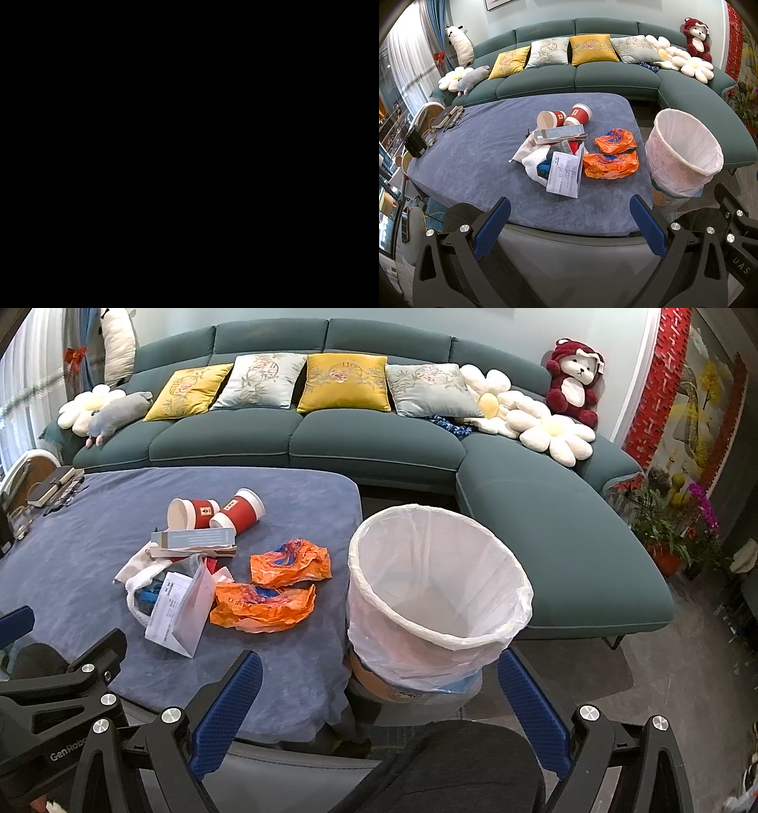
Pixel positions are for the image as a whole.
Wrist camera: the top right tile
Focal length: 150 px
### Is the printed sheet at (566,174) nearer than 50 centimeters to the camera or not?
yes

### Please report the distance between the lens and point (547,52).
Close to 114.1 centimeters.

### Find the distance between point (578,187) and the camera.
I'd say 33.9 centimeters.

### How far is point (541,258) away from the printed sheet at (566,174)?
I get 20.0 centimeters.

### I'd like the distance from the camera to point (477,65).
Point (477,65) sits about 139.2 centimeters away.

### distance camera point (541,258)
Point (541,258) sits about 22.9 centimeters away.

